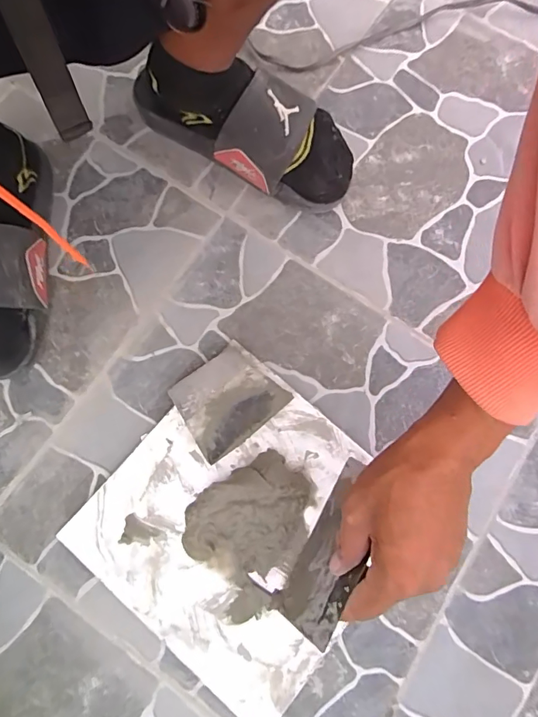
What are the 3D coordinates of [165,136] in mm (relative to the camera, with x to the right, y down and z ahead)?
(-121, -258, 507)

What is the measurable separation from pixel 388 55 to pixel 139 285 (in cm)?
41.1

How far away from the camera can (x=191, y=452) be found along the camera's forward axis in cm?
42.4

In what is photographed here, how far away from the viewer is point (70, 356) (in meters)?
0.450

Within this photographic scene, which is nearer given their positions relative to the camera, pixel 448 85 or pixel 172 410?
pixel 172 410

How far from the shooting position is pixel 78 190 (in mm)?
496

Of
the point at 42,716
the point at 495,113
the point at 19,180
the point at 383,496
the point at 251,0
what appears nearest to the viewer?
the point at 383,496

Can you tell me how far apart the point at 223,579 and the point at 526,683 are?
28.3 cm

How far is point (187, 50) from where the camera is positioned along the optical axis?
370mm

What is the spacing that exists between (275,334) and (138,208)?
0.212 meters

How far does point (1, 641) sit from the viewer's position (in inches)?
15.25

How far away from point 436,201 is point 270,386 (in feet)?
0.936

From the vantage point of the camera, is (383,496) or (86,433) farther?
(86,433)

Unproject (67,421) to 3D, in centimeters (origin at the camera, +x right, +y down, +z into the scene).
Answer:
(-20.2, 6.4, 43.7)

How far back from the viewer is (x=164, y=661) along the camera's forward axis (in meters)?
0.386

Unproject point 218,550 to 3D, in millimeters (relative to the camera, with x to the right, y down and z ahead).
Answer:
(-46, 174, 395)

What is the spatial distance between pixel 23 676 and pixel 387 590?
13.34 inches

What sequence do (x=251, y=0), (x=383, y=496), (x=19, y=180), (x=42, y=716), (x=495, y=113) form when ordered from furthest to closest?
(x=495, y=113), (x=19, y=180), (x=42, y=716), (x=251, y=0), (x=383, y=496)

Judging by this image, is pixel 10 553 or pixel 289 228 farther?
pixel 289 228

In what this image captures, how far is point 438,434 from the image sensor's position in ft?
0.835

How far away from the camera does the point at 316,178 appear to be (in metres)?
0.457

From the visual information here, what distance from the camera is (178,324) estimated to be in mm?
462

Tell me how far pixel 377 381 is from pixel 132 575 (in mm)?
298
